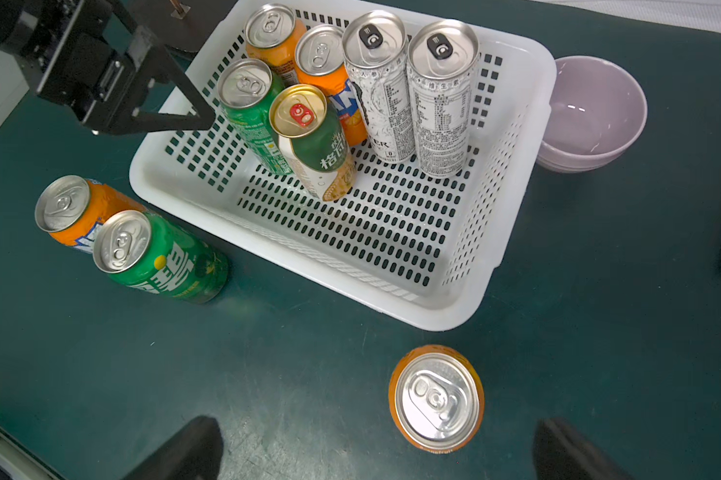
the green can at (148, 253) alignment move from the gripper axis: Left: 0.194 metres, down: 0.039 metres.
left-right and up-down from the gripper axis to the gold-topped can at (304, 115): Left: 0.061 metres, up: 0.059 metres.
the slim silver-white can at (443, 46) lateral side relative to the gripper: Right.
